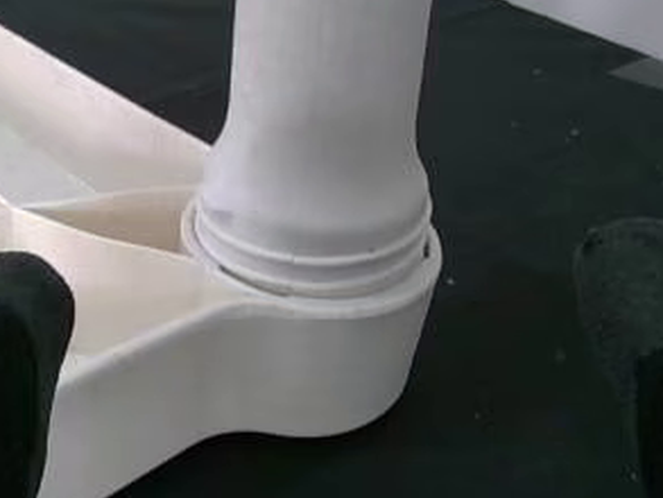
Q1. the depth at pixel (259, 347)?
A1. 17.9cm

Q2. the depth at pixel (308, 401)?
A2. 18.8cm

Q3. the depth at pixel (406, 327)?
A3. 18.7cm

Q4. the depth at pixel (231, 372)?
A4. 18.0cm

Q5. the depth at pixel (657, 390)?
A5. 8.2cm

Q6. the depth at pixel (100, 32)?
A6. 36.0cm

